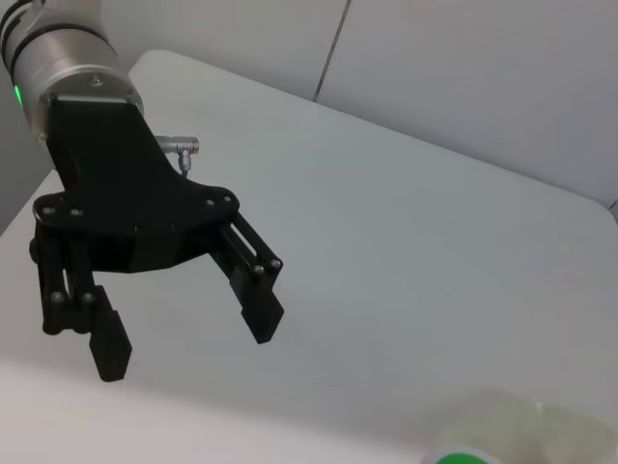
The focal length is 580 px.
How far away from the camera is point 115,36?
2.242ft

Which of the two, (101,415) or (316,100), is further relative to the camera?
(316,100)

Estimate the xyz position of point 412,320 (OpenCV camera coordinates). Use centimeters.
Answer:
(8.2, 7.4, 49.5)

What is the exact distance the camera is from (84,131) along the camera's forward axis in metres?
0.257

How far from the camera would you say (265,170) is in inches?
22.65

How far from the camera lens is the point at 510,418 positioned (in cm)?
39.0

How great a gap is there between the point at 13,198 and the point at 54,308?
495 mm

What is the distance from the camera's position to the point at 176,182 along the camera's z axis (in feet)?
0.821

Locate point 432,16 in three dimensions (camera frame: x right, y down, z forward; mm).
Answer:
(124, -230, 627)

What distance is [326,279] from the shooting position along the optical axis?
0.497m

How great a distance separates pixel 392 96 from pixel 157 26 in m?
0.281

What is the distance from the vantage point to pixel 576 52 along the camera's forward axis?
0.629m

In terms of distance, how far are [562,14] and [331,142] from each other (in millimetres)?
269

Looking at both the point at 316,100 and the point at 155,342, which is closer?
the point at 155,342

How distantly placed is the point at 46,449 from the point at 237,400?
0.379 feet

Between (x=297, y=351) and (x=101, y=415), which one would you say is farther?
(x=297, y=351)

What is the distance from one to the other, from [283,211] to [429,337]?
0.566ft

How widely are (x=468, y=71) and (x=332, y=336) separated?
0.370m

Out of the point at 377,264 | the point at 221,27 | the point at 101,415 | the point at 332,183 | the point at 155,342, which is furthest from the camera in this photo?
the point at 221,27

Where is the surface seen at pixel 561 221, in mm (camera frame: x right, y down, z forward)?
(285, -13, 685)

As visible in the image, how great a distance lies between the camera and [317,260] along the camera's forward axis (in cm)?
50.9

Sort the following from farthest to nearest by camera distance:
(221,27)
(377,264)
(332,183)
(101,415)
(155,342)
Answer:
1. (221,27)
2. (332,183)
3. (377,264)
4. (155,342)
5. (101,415)

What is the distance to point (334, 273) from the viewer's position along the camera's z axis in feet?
1.658
